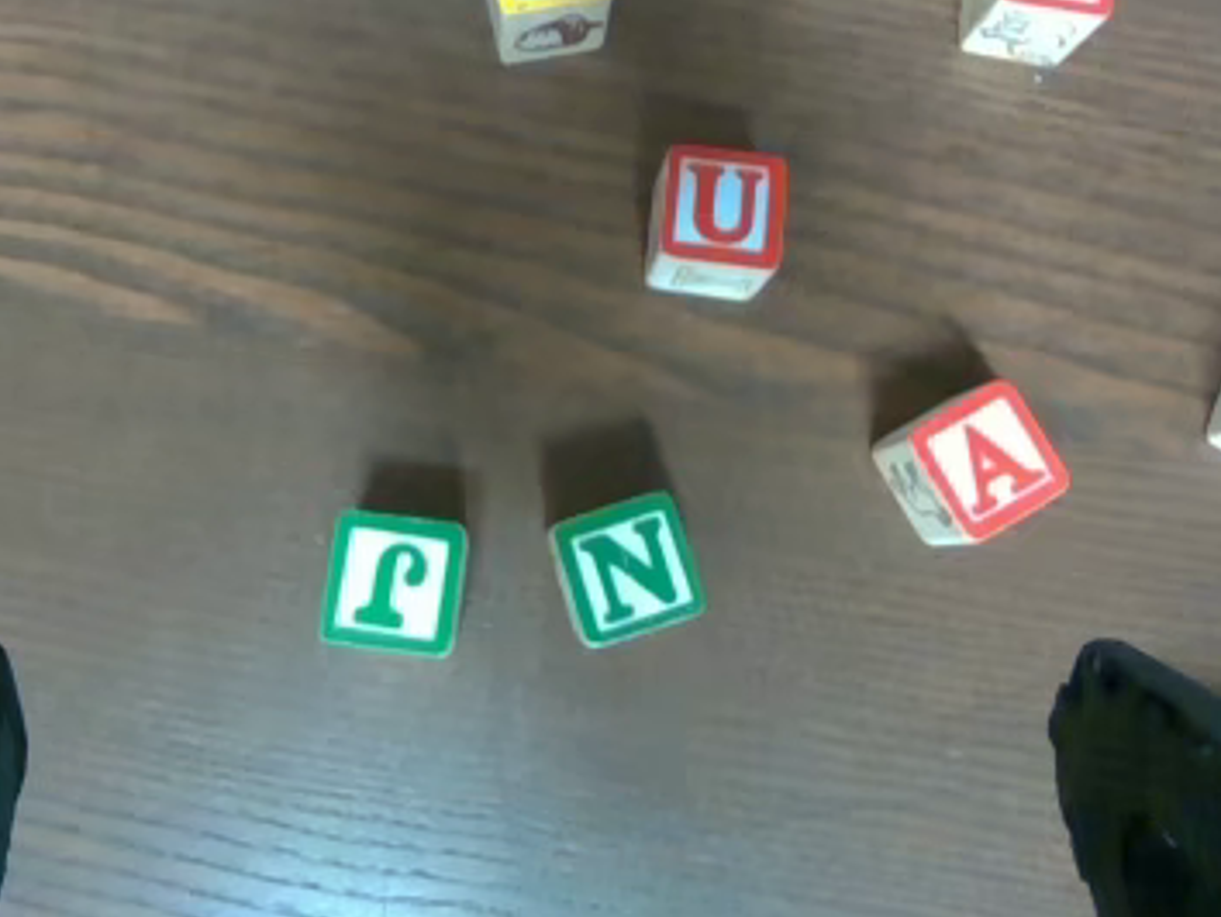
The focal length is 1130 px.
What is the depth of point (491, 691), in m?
0.280
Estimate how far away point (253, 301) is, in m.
0.302
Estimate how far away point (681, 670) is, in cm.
28.2
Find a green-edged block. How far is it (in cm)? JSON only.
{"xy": [632, 584], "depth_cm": 25.6}
